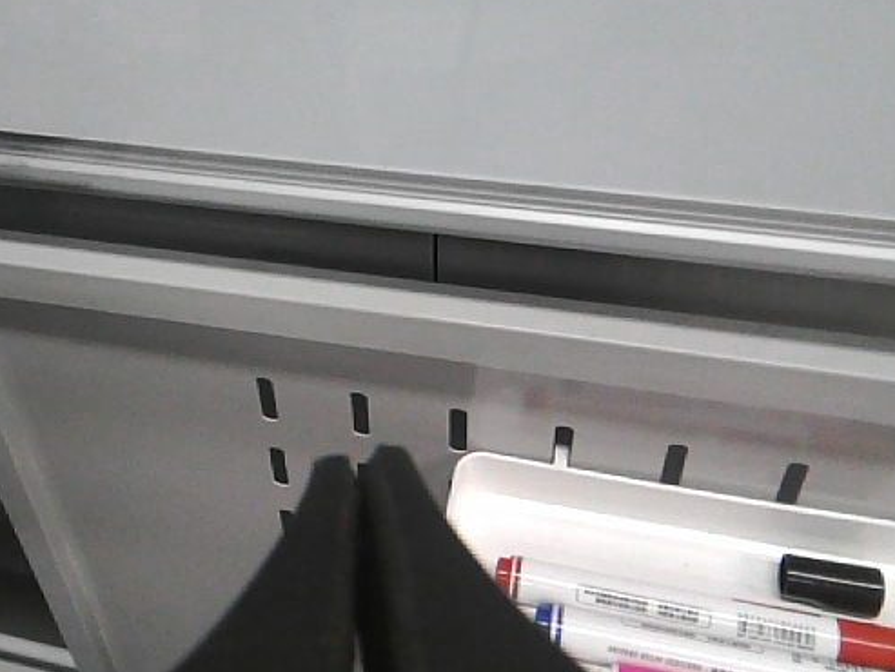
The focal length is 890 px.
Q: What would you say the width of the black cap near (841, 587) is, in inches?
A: about 0.7 in
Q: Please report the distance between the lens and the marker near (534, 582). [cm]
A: about 33.3 cm
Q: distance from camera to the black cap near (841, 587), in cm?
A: about 32.5 cm
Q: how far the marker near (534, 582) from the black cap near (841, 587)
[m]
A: about 0.110 m
